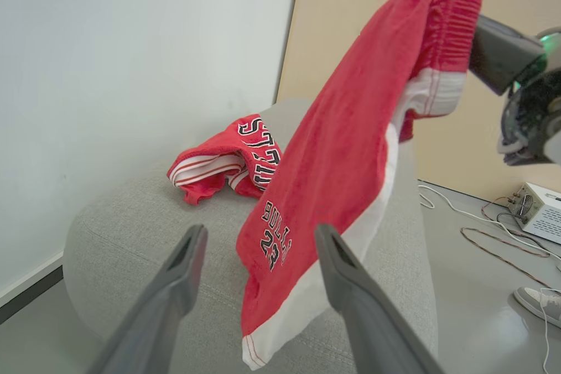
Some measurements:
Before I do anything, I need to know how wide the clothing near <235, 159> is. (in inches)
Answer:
4 inches
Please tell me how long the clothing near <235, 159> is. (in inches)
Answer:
6 inches
